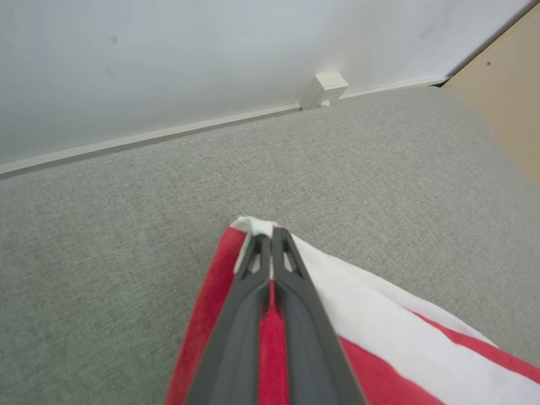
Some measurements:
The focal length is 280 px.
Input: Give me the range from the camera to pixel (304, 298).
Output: Around 7.4 centimeters.
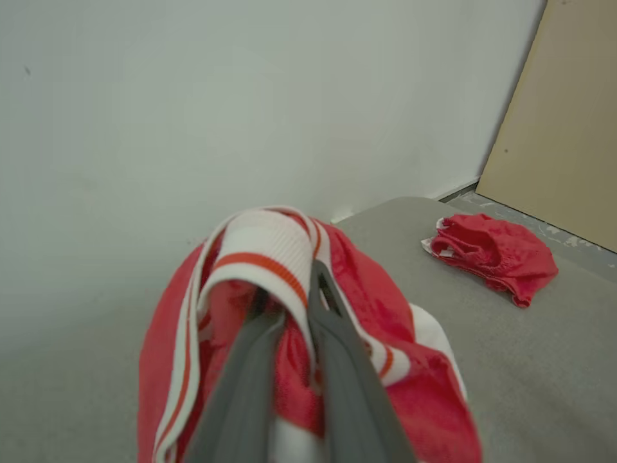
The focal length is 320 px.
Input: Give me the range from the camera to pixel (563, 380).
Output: Around 35.0 centimeters.
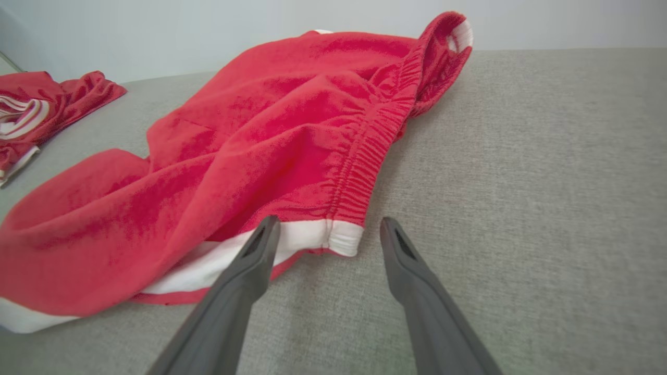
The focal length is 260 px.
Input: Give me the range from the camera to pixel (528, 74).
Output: Around 19.5 centimeters.
